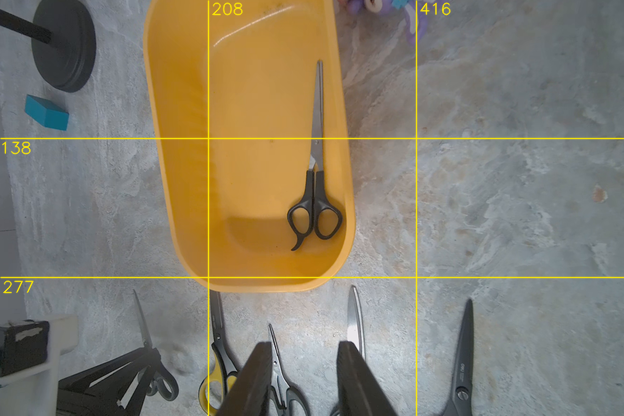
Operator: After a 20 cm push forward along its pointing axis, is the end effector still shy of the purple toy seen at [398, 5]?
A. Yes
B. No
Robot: B
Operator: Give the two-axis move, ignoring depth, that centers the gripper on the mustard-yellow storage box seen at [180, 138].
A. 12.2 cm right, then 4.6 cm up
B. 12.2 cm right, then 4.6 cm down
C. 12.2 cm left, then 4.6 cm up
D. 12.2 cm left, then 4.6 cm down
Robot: C
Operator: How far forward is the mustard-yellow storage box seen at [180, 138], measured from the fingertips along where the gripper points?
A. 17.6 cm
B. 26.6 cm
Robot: A
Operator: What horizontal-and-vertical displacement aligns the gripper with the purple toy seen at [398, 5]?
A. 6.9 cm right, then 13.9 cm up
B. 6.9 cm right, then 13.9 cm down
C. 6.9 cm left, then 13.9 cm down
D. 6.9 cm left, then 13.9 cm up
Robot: A
